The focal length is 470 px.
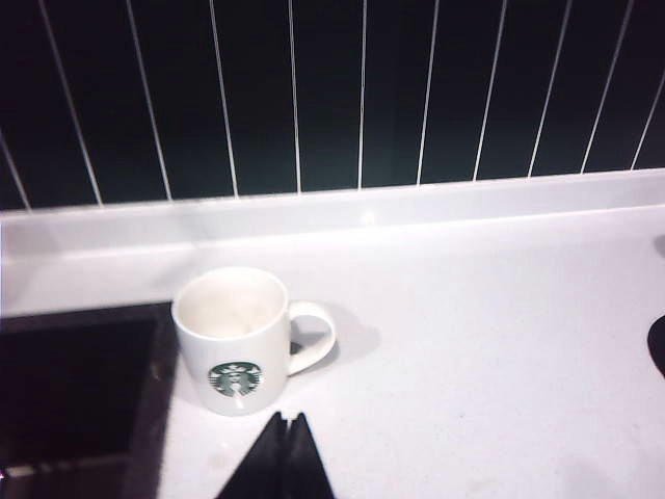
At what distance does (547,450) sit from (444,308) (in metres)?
0.17

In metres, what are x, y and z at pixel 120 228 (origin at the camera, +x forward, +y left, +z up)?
(0.561, 0.258, 0.023)

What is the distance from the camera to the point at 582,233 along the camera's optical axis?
629 mm

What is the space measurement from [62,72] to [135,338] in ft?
0.91

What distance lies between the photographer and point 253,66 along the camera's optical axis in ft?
1.65

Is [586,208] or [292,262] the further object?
[586,208]

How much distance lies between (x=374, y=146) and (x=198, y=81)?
212 millimetres

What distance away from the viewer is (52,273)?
0.54 metres

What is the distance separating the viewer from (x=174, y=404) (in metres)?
0.39

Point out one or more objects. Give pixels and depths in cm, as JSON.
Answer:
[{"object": "mug", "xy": [237, 339], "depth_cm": 33.1}, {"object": "sink", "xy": [73, 386], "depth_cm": 43.4}]

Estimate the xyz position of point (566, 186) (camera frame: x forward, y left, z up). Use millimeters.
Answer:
(641, -308, 83)

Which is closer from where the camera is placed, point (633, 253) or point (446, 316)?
point (446, 316)

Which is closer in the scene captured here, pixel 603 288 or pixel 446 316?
pixel 446 316

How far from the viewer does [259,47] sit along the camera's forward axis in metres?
0.49

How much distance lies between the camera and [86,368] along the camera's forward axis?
0.46m

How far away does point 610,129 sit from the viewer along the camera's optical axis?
24.41 inches

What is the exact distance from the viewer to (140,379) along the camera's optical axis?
440 mm

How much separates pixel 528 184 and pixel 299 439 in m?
0.61
